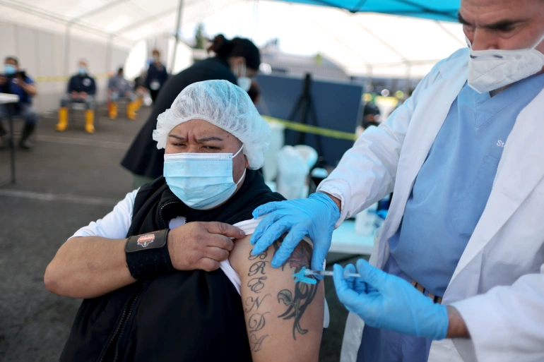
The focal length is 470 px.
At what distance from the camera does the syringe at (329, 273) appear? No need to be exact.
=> 81 centimetres.
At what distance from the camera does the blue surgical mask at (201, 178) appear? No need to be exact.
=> 96 centimetres.
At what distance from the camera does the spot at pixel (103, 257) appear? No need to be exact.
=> 91 centimetres.
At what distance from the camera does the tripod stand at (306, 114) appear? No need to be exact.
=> 390 centimetres.
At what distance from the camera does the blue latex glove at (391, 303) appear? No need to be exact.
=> 74 centimetres.
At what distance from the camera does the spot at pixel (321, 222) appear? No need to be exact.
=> 89 centimetres.
